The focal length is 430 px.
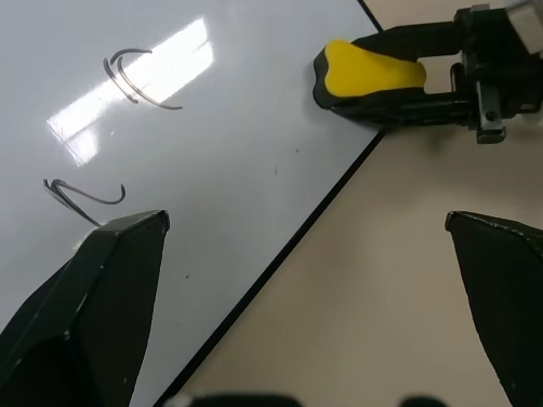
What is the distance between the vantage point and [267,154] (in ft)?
0.761

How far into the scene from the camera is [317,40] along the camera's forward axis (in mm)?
262

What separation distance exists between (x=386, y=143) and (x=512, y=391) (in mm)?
224

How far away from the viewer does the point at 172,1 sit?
0.213 m

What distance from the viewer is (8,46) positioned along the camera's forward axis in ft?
0.552

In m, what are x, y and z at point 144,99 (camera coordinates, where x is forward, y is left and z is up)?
(0.199, 0.059, 0.049)

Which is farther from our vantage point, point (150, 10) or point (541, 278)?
point (150, 10)

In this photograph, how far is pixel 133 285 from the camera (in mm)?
79

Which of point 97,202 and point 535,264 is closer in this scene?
point 535,264

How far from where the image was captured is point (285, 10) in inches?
9.85

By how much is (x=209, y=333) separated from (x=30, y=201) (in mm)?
94

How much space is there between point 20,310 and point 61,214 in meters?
0.118

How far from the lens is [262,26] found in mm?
240

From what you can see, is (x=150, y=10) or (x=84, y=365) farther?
(x=150, y=10)

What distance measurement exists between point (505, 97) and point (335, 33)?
0.360 ft

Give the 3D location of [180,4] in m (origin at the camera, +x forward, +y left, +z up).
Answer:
(0.215, 0.047, 0.102)

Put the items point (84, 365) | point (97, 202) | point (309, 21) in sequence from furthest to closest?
1. point (309, 21)
2. point (97, 202)
3. point (84, 365)

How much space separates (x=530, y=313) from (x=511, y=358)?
0.038 feet

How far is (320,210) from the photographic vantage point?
24.9cm

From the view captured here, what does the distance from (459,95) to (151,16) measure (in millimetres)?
166

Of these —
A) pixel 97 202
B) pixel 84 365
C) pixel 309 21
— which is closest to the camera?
pixel 84 365

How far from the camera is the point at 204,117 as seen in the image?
21.4 centimetres

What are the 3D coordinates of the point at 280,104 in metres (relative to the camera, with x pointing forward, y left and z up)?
(0.240, -0.005, 0.056)
